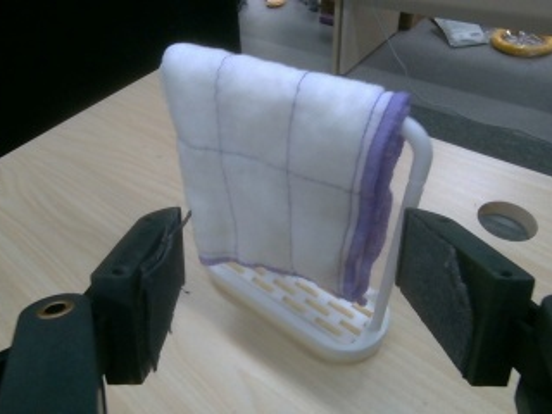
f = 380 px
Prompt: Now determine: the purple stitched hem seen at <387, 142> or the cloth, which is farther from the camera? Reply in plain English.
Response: As for the purple stitched hem seen at <387, 142> and the cloth, the farther away is the cloth.

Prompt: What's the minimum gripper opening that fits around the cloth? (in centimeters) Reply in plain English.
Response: The real width of the cloth is roughly 12.0 cm.

